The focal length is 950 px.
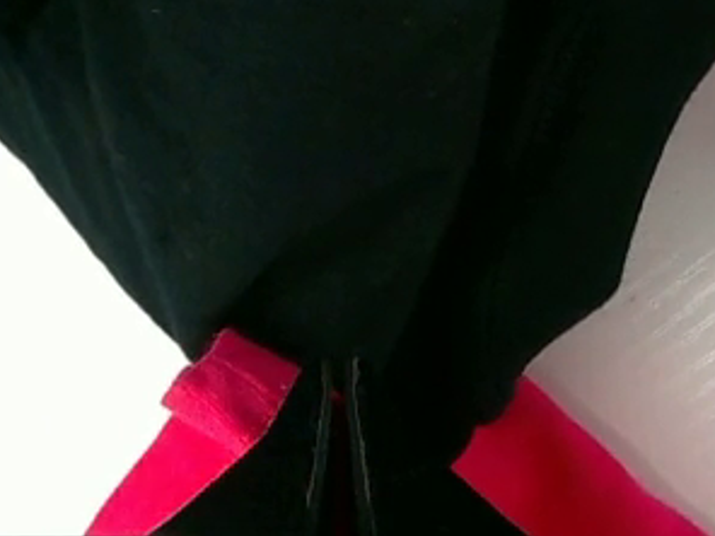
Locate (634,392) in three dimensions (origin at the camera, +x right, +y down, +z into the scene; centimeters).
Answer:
(5.5, 2.5, 18.7)

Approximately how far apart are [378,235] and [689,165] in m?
0.063

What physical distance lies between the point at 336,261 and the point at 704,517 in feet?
0.307

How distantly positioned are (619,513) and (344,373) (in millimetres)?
73

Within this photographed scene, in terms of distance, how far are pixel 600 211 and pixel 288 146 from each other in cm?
5.3

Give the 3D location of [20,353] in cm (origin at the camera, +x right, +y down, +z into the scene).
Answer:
(-10.0, 2.5, 28.0)

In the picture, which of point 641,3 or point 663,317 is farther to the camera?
point 663,317

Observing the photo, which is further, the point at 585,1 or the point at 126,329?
the point at 126,329

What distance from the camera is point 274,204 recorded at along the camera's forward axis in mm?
139

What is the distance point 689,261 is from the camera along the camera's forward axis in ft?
0.578

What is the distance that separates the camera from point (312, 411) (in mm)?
121

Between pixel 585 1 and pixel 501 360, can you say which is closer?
pixel 585 1

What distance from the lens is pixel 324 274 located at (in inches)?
6.01

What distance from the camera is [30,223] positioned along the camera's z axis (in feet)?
0.871

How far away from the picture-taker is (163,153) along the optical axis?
5.62 inches

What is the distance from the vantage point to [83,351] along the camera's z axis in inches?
10.45

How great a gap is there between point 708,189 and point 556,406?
0.177 feet

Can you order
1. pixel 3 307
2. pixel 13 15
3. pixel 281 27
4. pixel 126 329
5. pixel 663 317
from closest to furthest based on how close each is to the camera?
pixel 281 27
pixel 13 15
pixel 663 317
pixel 126 329
pixel 3 307

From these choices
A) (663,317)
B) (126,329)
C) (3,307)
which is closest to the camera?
(663,317)

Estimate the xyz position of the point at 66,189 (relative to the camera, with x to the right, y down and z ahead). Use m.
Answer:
(-0.057, -0.015, 0.184)

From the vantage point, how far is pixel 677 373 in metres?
0.182

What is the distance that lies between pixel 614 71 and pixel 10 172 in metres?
0.184

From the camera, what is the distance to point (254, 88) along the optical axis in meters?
0.129
